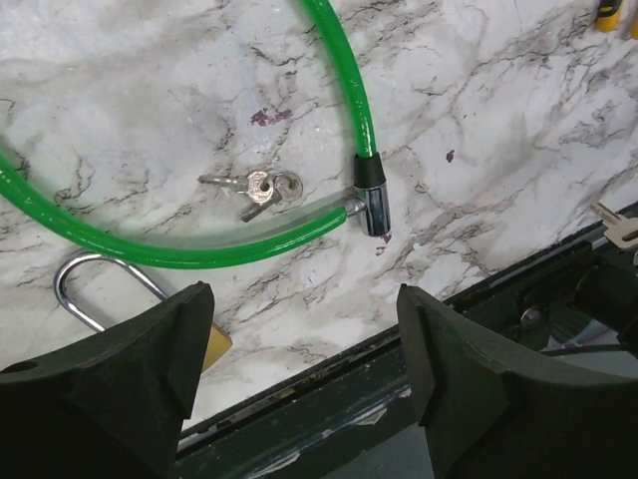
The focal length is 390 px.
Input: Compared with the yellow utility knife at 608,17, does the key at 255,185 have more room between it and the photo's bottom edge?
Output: no
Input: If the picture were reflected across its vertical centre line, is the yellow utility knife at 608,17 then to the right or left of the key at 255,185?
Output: left
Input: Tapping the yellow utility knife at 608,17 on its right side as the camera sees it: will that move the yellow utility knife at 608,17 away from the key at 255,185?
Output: no
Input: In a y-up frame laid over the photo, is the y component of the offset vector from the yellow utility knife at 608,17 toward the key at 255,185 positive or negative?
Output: negative
